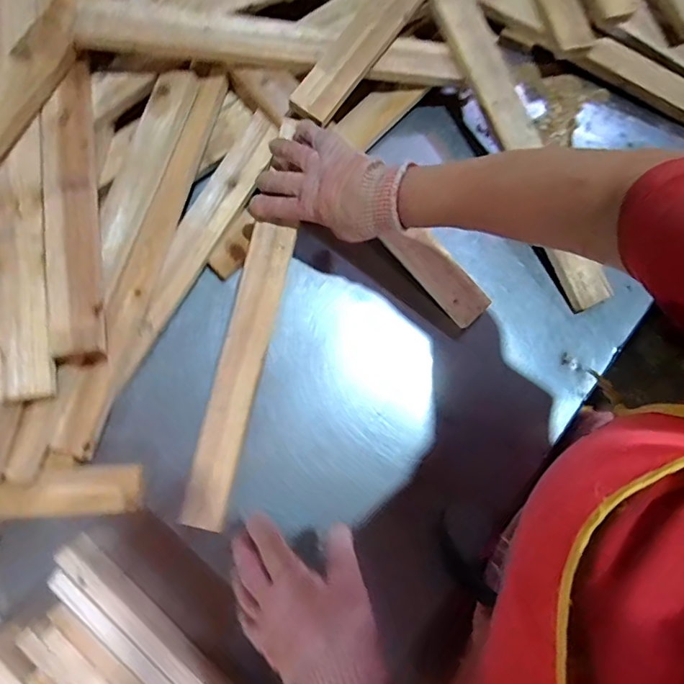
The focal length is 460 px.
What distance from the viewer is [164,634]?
0.493 m

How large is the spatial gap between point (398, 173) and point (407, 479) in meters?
0.354

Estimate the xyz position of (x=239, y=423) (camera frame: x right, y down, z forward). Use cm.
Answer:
(-12.2, 9.7, 55.2)

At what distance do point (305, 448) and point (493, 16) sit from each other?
2.262ft

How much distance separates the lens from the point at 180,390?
59.2 centimetres

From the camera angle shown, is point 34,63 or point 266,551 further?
point 34,63

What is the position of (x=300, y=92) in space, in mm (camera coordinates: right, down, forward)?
(-50, -303, 562)

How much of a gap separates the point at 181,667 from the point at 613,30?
101.1 cm

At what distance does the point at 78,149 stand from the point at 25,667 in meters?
0.551

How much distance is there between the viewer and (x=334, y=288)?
0.614 meters

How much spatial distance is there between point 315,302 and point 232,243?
131mm

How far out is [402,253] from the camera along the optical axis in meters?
0.598

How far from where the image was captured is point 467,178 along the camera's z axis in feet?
1.290

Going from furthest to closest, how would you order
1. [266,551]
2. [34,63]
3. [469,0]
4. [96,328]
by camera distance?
[469,0] → [34,63] → [96,328] → [266,551]

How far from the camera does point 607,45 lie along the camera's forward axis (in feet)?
2.211

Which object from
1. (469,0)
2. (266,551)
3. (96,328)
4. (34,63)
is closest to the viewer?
(266,551)

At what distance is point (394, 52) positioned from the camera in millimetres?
612

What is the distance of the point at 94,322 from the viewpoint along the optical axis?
47.9 cm

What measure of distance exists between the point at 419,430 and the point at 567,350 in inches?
8.93

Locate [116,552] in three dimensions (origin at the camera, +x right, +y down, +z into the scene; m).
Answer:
(-0.264, 0.247, 0.542)

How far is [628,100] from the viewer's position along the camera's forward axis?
2.300 feet

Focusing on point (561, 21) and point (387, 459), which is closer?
point (387, 459)

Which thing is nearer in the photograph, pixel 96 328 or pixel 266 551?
pixel 266 551
